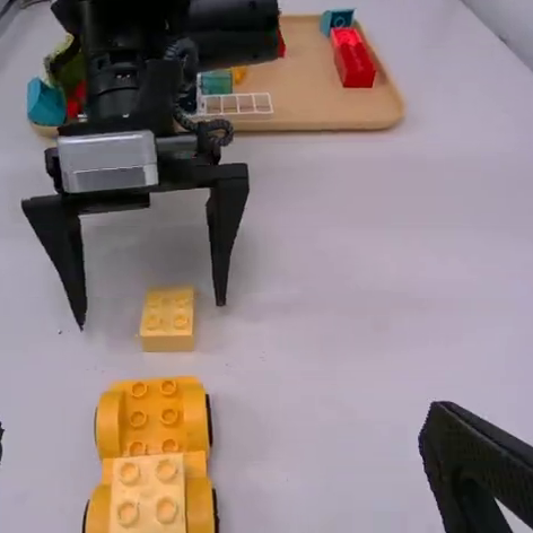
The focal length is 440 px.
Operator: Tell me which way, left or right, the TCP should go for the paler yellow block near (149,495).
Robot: Left.
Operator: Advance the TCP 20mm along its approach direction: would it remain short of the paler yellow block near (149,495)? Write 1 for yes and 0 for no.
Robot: 1
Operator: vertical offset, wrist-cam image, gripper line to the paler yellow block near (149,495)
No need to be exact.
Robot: Down by 97mm.
